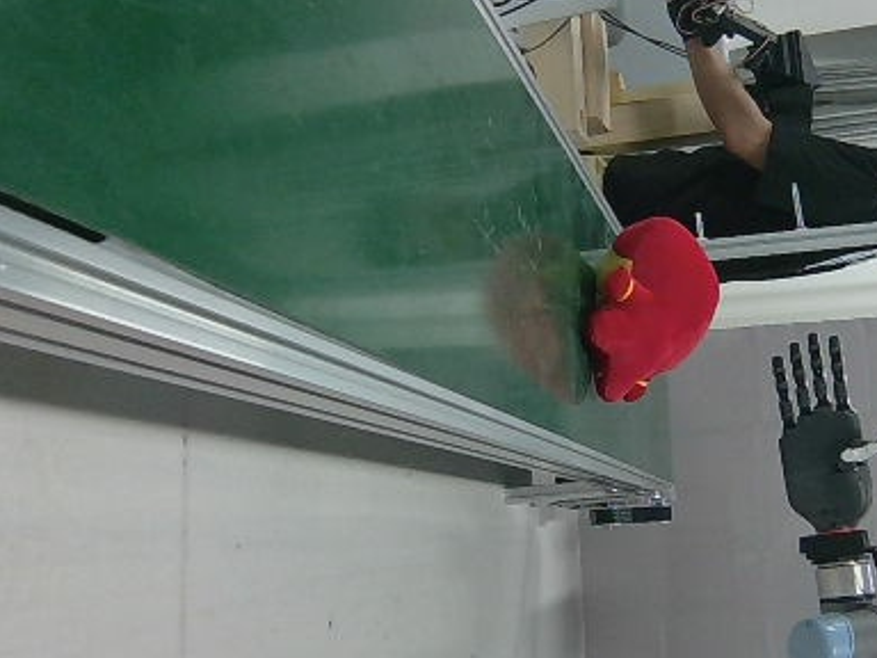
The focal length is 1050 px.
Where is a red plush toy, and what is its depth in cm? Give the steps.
Pixel: (622, 334)
Edges: (598, 390), (691, 235)
Size in the image = √((691 − 598)² + (390 − 235)²) = 181 px
Physical size ≈ 16.7 cm
Distance from the camera = focal length × physical size ÷ size in the image = 1050 × 16.7 ÷ 181 = 96.9 cm
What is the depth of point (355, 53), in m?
0.446
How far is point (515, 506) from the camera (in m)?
1.399
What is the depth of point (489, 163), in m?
0.657
